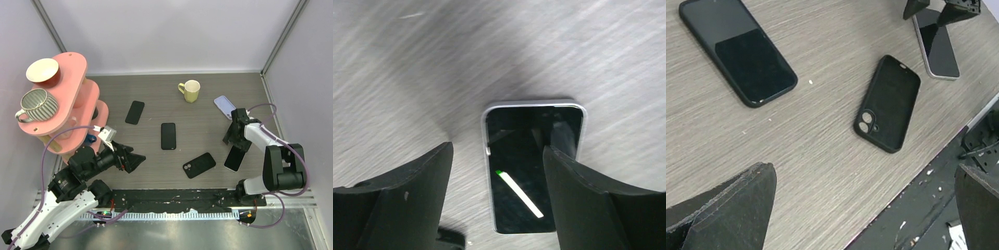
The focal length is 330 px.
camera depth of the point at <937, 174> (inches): 18.6
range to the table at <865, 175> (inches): 16.6
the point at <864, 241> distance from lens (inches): 15.3
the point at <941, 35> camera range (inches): 23.3
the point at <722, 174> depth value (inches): 14.0
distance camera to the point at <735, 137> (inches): 14.8
